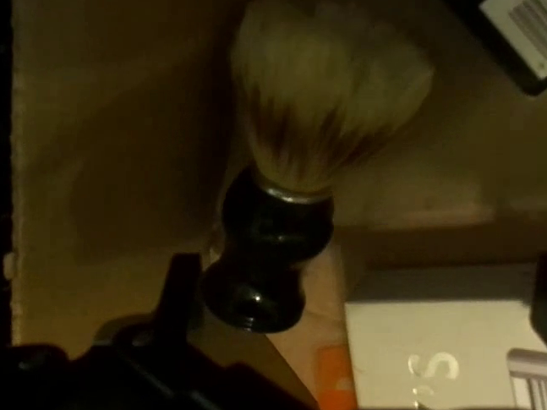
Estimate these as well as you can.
Find the real distance, not the image one, between pixel (523, 54) and pixel (455, 143). Around 4.1 cm.
distance camera pixel (309, 289) Around 23.2 cm.
Looking at this photo, what's the depth of pixel (13, 338)? Around 15.4 cm.
Checking: how far is pixel (462, 227) from my camera right now? Around 20.6 cm.
Checking: how far is pixel (523, 54) from my camera right now? Around 16.1 cm.
How far is pixel (455, 143) from where the picture was taken? Around 19.7 cm.
Depth estimate for pixel (497, 296), please. Around 17.8 cm.
